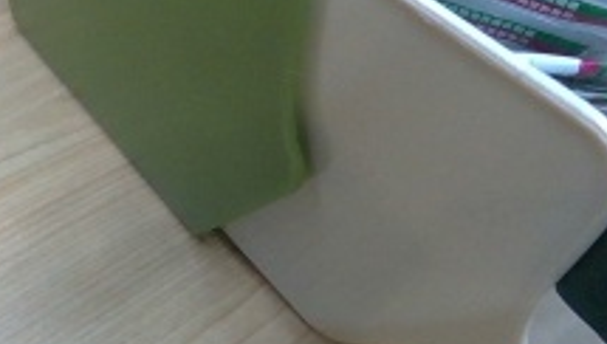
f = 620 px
the box at (447, 204) z-depth: 9.4 cm.
lens-to-pixel (12, 1) distance: 20.9 cm.
pixel (66, 29) depth: 18.3 cm.
